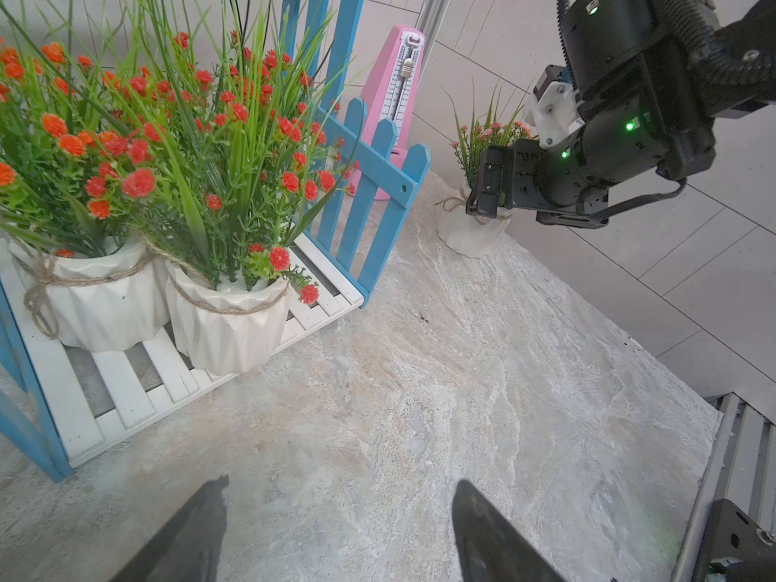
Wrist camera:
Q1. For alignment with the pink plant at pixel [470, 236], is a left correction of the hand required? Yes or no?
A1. no

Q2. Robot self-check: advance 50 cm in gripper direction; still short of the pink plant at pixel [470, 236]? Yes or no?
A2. no

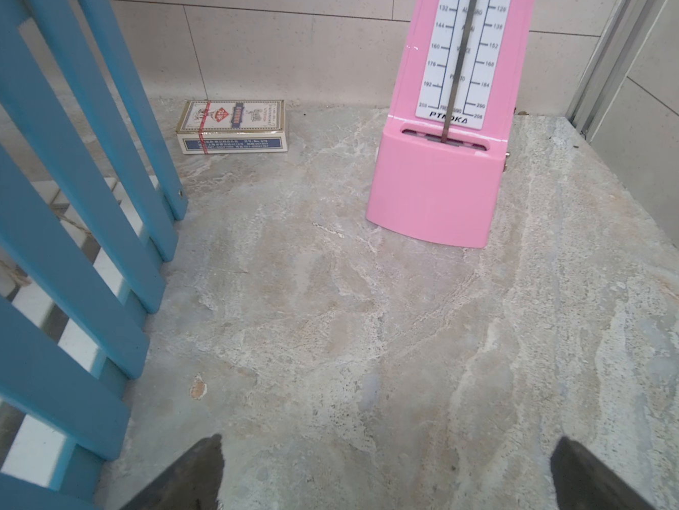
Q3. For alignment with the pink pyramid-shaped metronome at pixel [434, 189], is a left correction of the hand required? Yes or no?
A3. no

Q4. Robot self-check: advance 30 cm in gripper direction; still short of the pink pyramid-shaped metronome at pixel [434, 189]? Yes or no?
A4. no

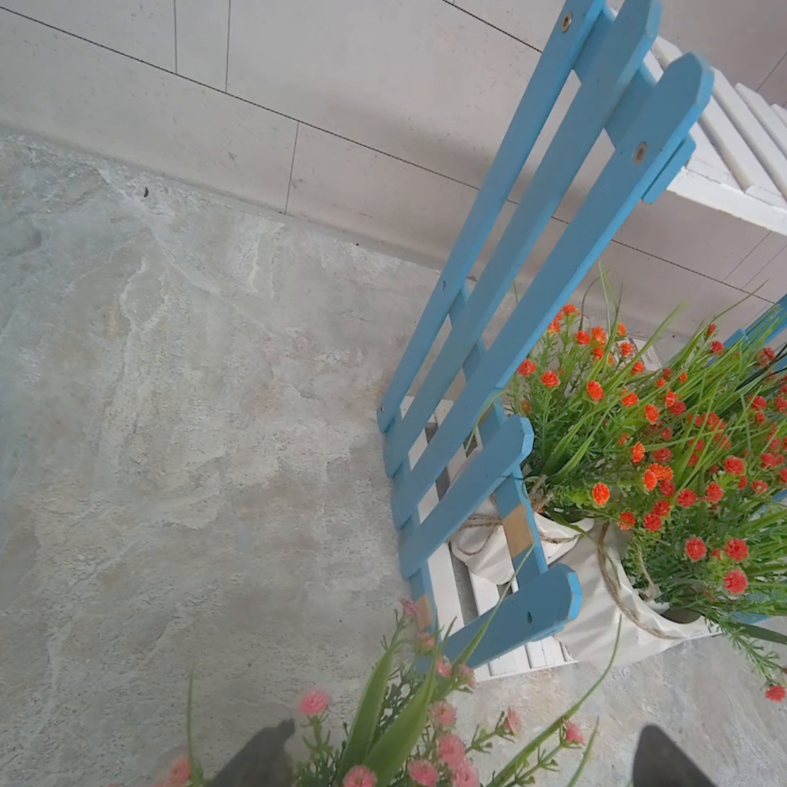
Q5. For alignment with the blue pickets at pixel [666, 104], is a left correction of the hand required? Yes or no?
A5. no

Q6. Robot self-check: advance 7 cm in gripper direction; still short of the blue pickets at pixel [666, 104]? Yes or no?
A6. yes

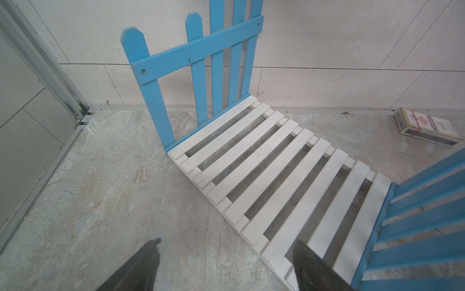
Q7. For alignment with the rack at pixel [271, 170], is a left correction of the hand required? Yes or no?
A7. no

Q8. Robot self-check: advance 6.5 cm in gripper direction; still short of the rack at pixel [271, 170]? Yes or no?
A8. yes

